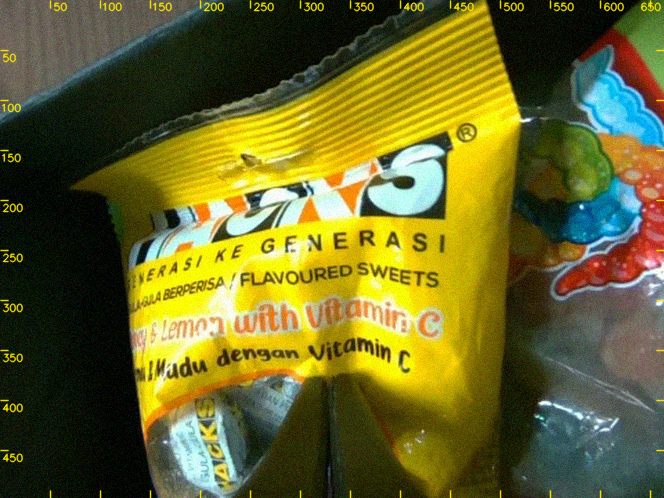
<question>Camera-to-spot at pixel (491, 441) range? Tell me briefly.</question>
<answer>Close to 9.5 centimeters.</answer>
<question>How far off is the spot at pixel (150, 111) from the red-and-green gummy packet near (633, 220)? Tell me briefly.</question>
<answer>~10.1 centimeters</answer>
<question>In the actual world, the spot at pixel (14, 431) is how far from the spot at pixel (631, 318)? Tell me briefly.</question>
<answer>~13.6 centimeters</answer>
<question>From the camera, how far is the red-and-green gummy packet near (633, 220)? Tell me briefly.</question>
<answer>8.9 centimeters, roughly.</answer>
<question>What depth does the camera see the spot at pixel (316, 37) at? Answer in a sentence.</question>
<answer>It's roughly 8.2 centimeters from the lens.</answer>
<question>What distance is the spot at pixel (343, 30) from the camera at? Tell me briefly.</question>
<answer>Around 8.2 centimeters.</answer>
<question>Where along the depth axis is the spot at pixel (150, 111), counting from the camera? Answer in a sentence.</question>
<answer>That's 9.4 centimeters.</answer>
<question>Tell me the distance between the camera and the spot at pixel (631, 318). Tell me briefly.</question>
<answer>Roughly 9.0 centimeters from the viewpoint.</answer>
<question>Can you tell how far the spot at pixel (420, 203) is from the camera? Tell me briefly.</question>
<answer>About 8.9 centimeters.</answer>
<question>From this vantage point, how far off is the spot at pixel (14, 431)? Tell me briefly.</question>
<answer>10.1 centimeters or so.</answer>
